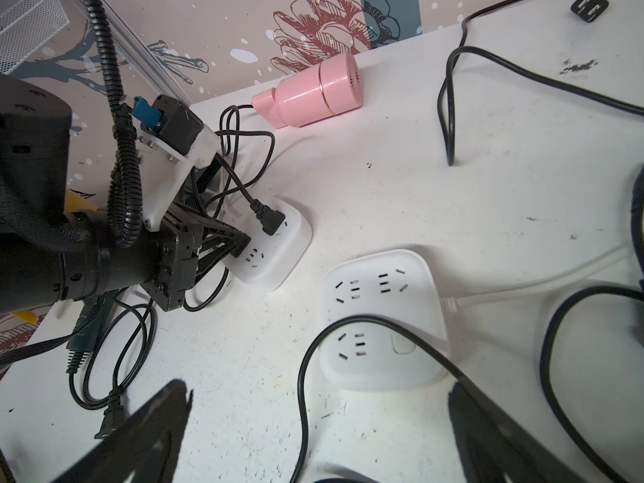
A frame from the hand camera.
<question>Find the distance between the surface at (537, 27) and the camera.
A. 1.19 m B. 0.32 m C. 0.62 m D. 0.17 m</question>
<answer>B.</answer>
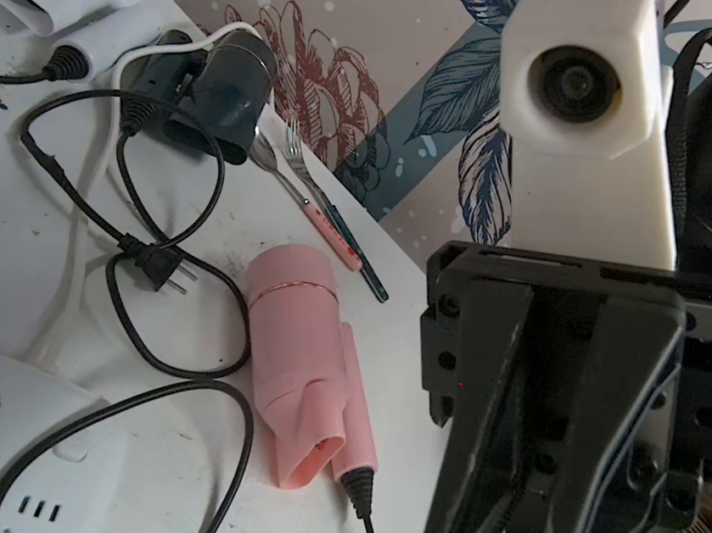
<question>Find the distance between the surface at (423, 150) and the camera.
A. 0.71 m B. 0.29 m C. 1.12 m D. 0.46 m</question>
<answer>A.</answer>
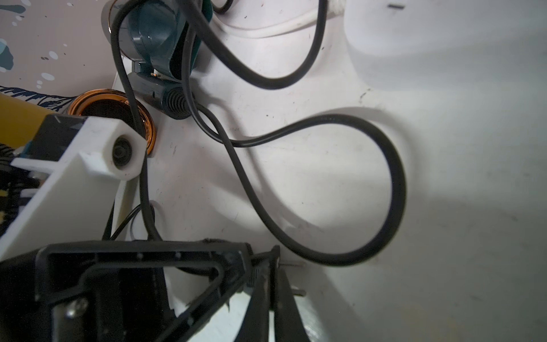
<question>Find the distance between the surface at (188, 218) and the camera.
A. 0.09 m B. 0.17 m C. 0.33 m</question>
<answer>B.</answer>
